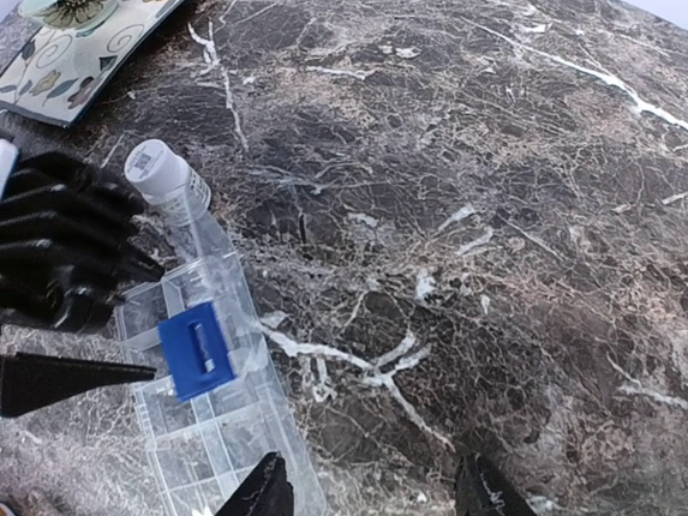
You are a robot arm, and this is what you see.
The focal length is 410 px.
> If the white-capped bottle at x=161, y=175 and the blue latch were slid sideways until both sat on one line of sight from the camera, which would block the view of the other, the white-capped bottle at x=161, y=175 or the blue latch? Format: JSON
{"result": "the blue latch"}
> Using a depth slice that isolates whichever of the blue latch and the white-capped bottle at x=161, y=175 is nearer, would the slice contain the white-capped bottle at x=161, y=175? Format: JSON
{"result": "no"}
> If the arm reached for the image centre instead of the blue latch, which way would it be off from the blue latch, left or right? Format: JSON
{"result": "right"}
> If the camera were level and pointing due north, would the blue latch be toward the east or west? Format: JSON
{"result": "west"}
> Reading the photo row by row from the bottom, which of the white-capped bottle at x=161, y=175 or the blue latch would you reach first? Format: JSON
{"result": "the blue latch"}
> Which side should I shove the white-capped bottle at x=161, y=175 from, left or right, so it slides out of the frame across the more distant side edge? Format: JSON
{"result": "left"}
